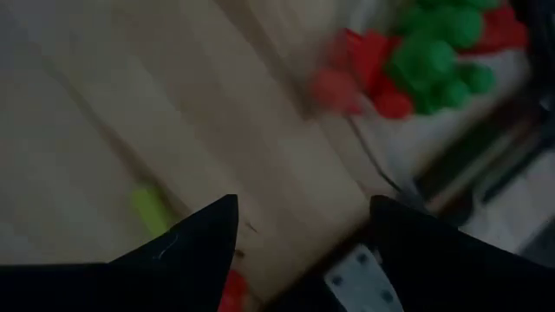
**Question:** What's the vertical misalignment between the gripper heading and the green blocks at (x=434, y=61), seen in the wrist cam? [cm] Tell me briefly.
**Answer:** Target offset 5.0 cm up.

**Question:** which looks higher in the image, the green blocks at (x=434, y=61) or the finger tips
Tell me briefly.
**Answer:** The green blocks at (x=434, y=61) is higher in the image.

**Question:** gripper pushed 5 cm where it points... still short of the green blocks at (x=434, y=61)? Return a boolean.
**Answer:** True

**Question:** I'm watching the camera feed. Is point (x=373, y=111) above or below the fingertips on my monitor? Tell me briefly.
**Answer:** Point (x=373, y=111) appears above the fingertips in the photo.

